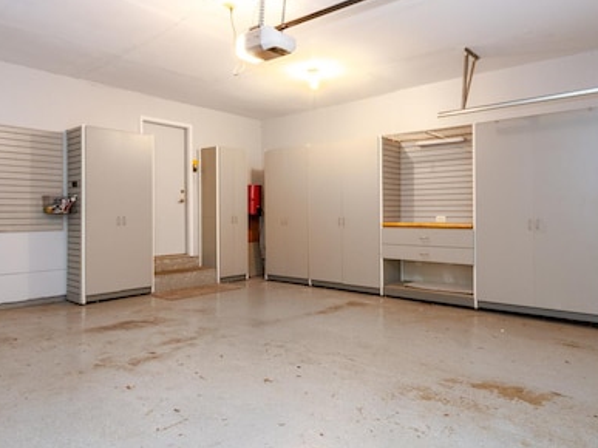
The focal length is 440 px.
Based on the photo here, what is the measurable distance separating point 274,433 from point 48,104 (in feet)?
16.2

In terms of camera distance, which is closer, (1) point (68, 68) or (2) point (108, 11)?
(2) point (108, 11)

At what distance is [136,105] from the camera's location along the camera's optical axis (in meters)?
6.13

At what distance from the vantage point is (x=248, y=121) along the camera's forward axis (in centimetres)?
776

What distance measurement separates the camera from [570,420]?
94.3 inches

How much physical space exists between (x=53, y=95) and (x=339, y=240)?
4.15m

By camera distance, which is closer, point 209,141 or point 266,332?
point 266,332

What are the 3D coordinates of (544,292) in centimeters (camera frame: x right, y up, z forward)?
(248, -69, 451)

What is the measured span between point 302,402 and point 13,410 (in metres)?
1.64

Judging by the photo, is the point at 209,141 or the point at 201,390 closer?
the point at 201,390

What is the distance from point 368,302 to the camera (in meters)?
5.52

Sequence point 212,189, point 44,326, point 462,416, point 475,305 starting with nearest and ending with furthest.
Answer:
1. point 462,416
2. point 44,326
3. point 475,305
4. point 212,189

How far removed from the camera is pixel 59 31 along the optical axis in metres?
4.01

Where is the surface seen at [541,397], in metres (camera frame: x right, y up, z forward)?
(1.45, -1.04, 2.69)

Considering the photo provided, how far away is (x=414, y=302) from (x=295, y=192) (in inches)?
94.6

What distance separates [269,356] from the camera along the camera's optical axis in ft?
11.2

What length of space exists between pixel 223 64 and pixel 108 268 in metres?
2.83

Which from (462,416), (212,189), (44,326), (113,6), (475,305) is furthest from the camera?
(212,189)

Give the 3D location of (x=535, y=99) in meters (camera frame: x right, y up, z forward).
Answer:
(2.27, 1.20, 4.23)

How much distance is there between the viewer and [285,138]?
764 centimetres

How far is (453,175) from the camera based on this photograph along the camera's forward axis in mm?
5727

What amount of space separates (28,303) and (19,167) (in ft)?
5.27

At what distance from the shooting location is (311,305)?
5303 millimetres
